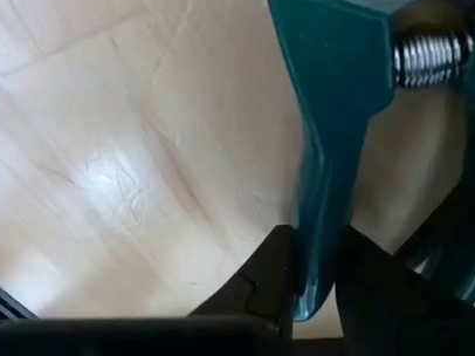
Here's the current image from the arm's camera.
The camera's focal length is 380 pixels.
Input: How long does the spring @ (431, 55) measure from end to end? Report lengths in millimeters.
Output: Approx. 13 mm.
